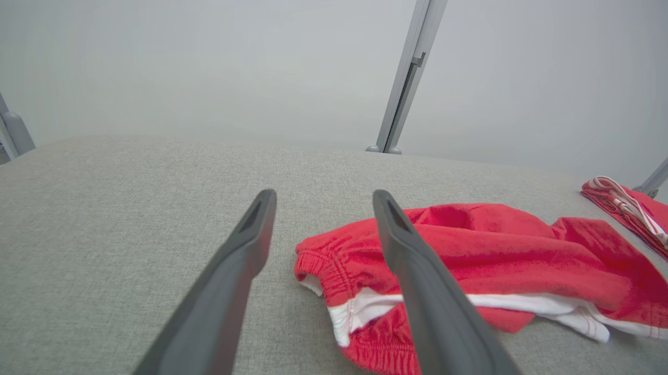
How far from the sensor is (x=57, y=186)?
26.7 centimetres

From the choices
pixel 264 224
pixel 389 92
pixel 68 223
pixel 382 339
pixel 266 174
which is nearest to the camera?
pixel 264 224

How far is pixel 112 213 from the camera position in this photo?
0.24 m

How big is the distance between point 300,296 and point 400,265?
14.5 cm

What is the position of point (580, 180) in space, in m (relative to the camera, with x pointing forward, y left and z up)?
(0.487, -0.488, -0.004)

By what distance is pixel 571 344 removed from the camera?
0.654 ft

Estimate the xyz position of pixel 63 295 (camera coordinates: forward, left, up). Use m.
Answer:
(0.172, 0.193, -0.084)

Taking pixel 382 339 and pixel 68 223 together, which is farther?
pixel 68 223

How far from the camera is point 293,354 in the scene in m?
0.17

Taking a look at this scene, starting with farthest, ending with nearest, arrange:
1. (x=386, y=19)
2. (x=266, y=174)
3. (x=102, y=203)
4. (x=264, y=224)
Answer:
(x=386, y=19) > (x=266, y=174) > (x=102, y=203) > (x=264, y=224)

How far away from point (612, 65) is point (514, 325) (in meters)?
0.93

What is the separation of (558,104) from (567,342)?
0.80m

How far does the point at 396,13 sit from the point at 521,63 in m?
0.37

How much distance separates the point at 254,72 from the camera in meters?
0.62

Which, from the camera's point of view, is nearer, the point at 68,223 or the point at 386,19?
the point at 68,223

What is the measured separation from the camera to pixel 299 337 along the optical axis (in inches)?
6.90

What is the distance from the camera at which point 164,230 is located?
232 millimetres

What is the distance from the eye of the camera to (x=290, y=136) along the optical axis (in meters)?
0.73

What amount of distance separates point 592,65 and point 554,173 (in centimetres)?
44.4

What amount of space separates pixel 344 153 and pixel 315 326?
0.946ft

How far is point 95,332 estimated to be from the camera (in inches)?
6.21

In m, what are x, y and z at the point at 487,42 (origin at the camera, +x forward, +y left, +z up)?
(0.626, -0.385, 0.341)

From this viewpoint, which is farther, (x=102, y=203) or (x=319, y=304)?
(x=102, y=203)
